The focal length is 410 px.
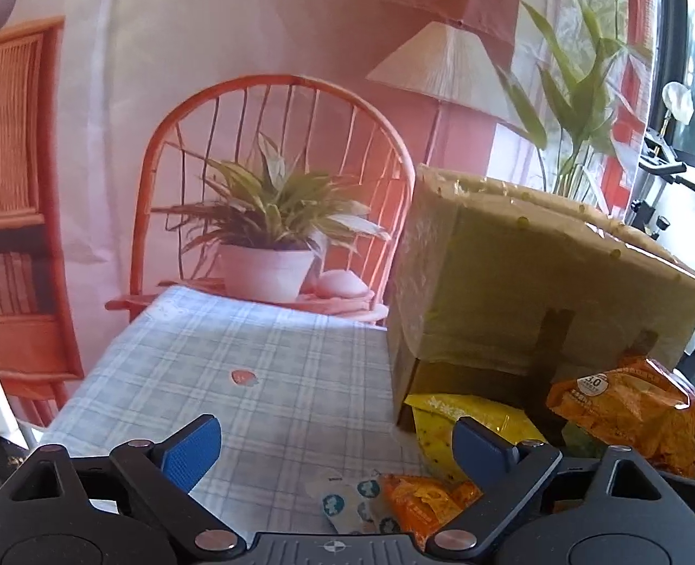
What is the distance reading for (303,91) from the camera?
0.495 meters

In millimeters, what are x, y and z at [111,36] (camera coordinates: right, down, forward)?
(-298, -331, 390)

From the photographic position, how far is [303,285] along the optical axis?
0.619 metres

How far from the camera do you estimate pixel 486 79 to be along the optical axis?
539 mm

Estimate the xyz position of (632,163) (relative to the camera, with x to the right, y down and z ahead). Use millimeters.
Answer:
(587, -262, 664)

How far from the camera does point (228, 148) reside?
19.86 inches

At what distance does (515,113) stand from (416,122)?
177 mm

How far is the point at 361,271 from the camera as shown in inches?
25.15

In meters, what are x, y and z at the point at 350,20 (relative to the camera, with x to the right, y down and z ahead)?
(0.007, -0.353, 0.464)

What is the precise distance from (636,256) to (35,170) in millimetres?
698

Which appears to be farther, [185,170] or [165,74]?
[185,170]

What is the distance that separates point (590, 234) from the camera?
27.8cm

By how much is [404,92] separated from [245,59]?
0.722 ft

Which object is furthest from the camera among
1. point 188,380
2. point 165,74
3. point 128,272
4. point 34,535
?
point 128,272

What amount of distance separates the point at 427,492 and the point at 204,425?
156 millimetres

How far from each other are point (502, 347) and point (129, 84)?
0.527m

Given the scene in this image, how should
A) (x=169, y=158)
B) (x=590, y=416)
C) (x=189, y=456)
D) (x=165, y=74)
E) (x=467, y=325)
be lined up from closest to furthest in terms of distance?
(x=189, y=456) < (x=590, y=416) < (x=467, y=325) < (x=165, y=74) < (x=169, y=158)

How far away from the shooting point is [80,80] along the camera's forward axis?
0.401m

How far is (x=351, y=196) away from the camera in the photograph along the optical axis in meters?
0.579

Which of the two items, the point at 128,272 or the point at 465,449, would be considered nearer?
the point at 465,449

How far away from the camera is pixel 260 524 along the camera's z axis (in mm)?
244

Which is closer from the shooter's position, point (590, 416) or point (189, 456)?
point (189, 456)

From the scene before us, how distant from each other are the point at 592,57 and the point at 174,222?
0.755 metres
